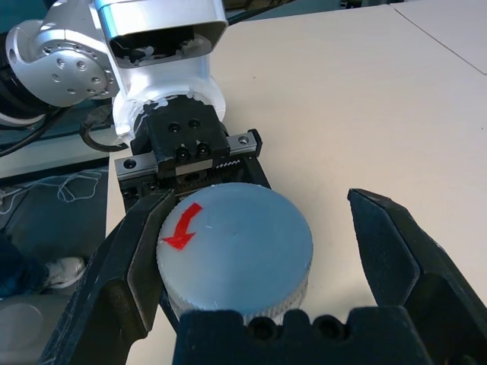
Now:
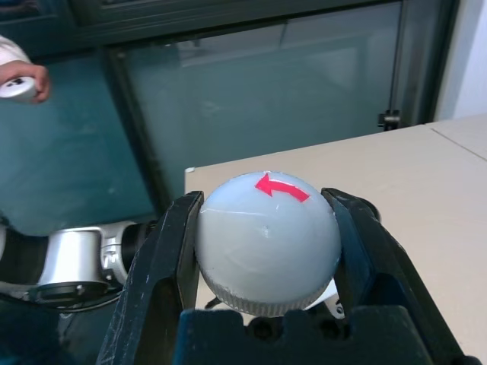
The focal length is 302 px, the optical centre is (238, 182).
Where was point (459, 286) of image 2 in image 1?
[382, 161]
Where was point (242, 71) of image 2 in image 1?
out of view
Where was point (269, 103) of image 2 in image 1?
out of view
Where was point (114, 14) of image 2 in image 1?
out of view
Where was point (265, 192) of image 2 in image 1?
moved
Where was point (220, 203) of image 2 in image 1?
moved
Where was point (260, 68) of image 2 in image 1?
out of view
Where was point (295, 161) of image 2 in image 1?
[241, 39]
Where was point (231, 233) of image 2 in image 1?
moved
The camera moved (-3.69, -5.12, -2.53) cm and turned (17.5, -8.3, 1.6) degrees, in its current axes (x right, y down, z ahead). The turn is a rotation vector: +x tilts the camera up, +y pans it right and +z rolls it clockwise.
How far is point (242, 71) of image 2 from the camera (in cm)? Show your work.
Match in image 1: out of view, so can't triangulate
Depth ≈ 106.0 cm
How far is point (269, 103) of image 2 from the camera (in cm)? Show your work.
Match in image 1: out of view, so can't triangulate
Depth ≈ 113.6 cm
